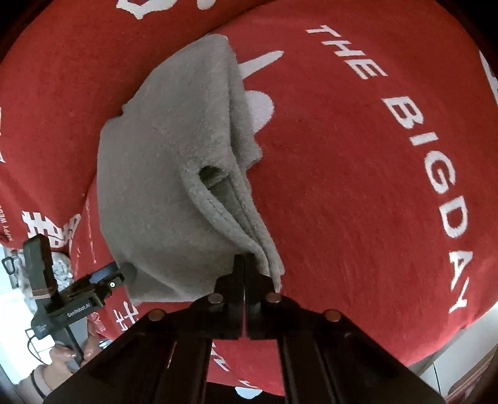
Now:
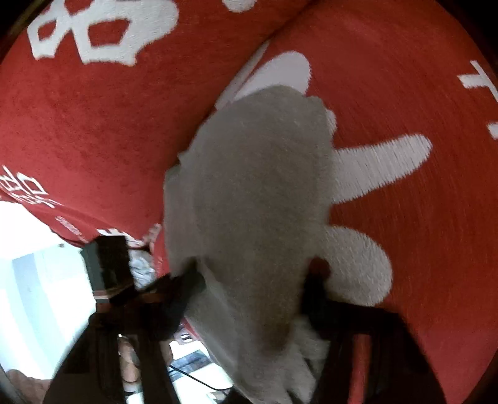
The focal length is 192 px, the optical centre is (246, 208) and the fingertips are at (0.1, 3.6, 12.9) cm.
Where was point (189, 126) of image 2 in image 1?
[143, 72]
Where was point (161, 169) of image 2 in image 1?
[106, 112]
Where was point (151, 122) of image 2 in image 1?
[122, 61]
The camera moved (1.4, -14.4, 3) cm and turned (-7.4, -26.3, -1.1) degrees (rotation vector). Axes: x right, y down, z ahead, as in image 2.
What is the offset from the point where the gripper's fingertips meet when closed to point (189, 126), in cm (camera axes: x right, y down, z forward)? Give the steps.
In image 1: (143, 72)
Lens distortion: too large to triangulate
Depth ≈ 19.3 cm
Right of the camera ≈ -6.3 cm
Down from the camera ≈ -9.1 cm
From the fingertips = (right, down, depth) − fingertips = (-6.3, -9.1, 19.3) − (0.1, 3.6, 12.9) = (-6.4, -12.7, 6.4) cm
Between the fingers? no
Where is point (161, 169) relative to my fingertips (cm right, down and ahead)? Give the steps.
In image 1: (106, 112)
Lens distortion: too large to triangulate
Depth ≈ 26.1 cm
Right of the camera ≈ -12.6 cm
Down from the camera ≈ -5.8 cm
From the fingertips = (right, down, depth) − fingertips = (-12.6, -5.8, 26.1) − (0.1, 3.6, 12.9) = (-12.7, -9.4, 13.2) cm
Between the fingers? no
